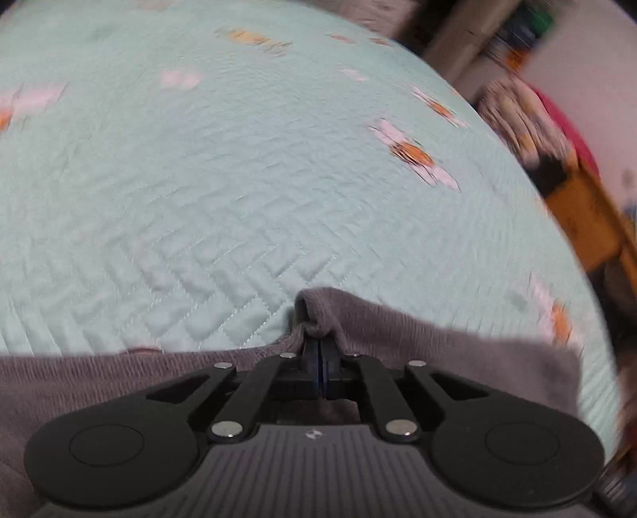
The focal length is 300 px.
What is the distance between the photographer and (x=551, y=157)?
0.926 m

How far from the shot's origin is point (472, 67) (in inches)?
75.45

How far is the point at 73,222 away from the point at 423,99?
69.2 centimetres

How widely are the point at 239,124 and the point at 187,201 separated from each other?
0.108 m

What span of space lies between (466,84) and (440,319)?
274.6 cm

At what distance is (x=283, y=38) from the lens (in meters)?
0.448

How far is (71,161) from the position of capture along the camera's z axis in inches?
5.92

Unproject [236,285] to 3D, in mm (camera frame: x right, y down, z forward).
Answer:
(-43, 9, 162)

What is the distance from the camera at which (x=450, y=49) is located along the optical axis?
1880 millimetres

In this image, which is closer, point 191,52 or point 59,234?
point 59,234

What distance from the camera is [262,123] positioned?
0.255 m

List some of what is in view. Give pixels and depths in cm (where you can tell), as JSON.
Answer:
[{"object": "grey knitted garment", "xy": [437, 351]}, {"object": "mint quilted bedspread", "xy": [239, 179], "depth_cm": 20.4}]

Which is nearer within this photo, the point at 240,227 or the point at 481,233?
the point at 240,227

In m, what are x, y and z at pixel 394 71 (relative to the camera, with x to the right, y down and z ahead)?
(0.205, -0.503, 0.612)

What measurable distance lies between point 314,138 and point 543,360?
30.2 cm

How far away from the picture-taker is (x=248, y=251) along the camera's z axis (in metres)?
0.177

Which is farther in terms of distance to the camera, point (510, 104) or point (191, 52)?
point (510, 104)

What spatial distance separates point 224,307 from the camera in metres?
0.153
